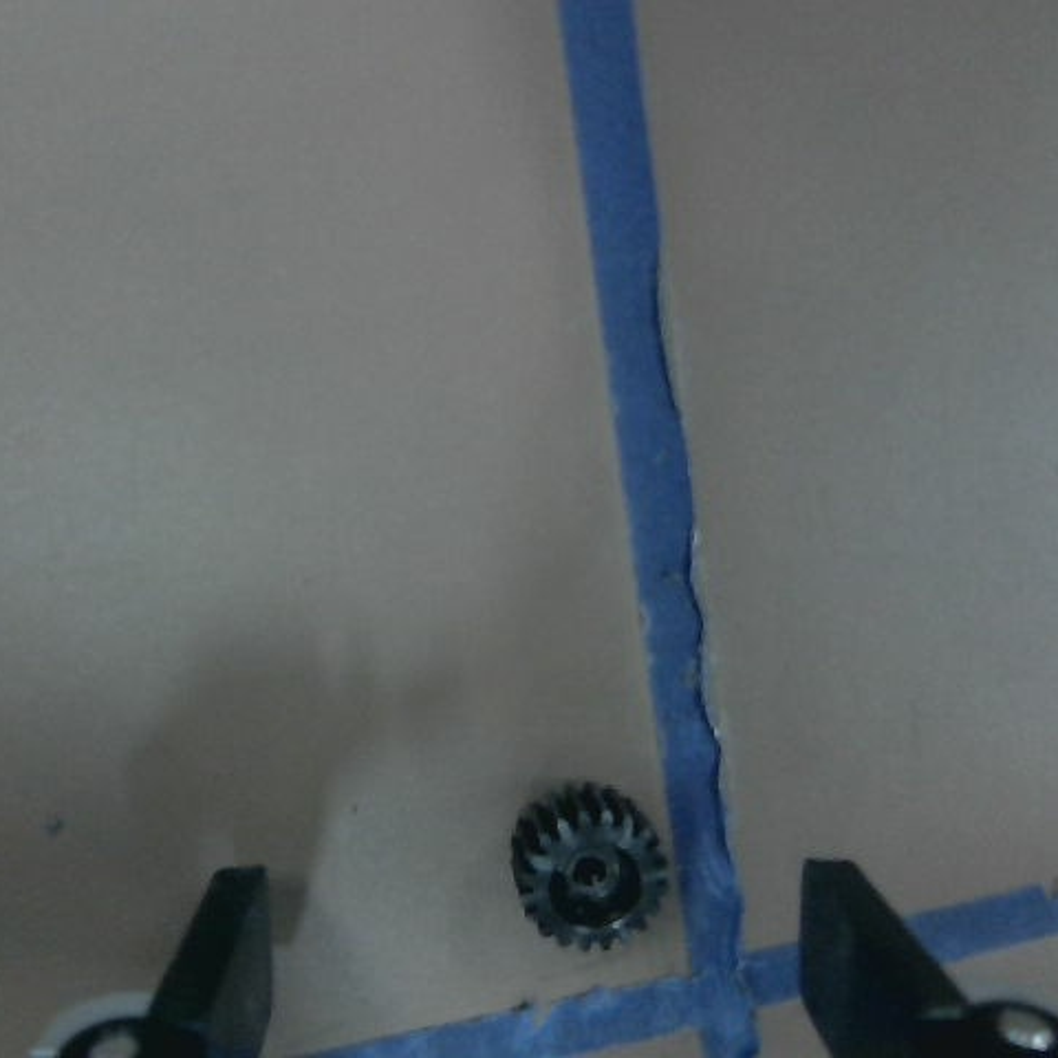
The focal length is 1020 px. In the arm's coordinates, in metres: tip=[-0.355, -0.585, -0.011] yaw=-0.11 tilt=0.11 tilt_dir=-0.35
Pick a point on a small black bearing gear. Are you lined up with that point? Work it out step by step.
Small black bearing gear: pixel (591, 867)
Where the gripper would land: (530, 899)
Offset right in the image ≈ 0.007 m
Offset up in the image ≈ 0.010 m
Image right, in the arm's axes = (cos(yaw), sin(yaw)) = (cos(-0.11), sin(-0.11)) = (0.994, -0.110)
Image up, in the arm's axes = (-sin(yaw), cos(yaw)) = (0.110, 0.994)
Move = offset right × image right + offset up × image up = 0.007 × (0.994, -0.110) + 0.010 × (0.110, 0.994) = (0.008, 0.009) m
Goal = tip + move = (-0.355, -0.585) + (0.008, 0.009) = (-0.347, -0.576) m
Distance to move = √(0.008² + 0.009²) = 0.012 m
Lined up (within 0.02 m)? 0.012 < 0.02, so yes
